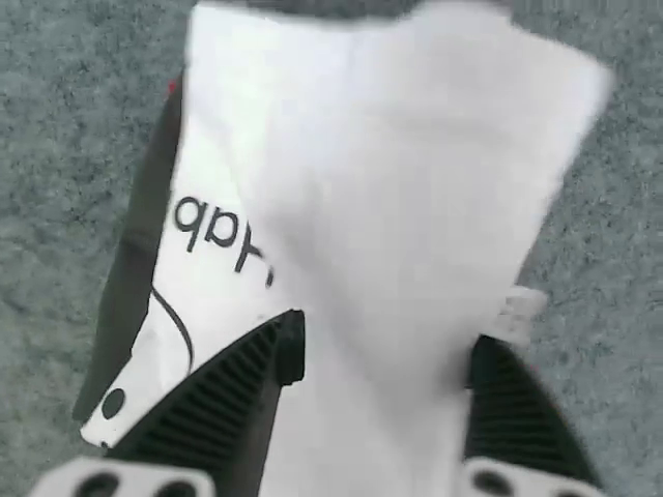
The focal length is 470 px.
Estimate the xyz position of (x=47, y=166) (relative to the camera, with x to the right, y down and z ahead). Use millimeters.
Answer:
(-132, -37, 221)

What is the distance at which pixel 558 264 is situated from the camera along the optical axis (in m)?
0.26

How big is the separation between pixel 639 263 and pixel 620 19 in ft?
0.43

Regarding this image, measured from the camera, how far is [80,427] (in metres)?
0.23

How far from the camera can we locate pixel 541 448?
8.2cm

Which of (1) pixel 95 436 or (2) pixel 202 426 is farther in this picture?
(1) pixel 95 436

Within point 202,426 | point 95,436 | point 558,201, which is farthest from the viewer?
point 558,201

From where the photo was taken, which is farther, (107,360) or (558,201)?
(558,201)

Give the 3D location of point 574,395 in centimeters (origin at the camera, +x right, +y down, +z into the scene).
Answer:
(13.6, 8.3, 26.0)

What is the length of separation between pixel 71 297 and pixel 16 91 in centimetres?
9.9

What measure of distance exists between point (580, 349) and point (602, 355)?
14mm

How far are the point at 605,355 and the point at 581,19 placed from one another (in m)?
0.18

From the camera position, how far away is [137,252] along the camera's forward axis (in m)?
0.19

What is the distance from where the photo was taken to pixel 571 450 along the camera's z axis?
0.268 ft

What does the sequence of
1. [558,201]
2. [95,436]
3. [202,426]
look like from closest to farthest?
1. [202,426]
2. [95,436]
3. [558,201]

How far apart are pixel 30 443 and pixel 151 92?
0.18 meters

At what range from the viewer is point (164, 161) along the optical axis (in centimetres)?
18.8

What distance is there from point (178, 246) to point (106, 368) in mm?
59

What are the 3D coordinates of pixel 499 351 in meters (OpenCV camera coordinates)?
(0.041, 0.025, 0.113)

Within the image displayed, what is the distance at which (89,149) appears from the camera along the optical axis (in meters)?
0.22

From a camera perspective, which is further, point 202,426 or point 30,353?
point 30,353

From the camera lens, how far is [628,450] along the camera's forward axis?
0.27m

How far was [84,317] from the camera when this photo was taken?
0.744ft
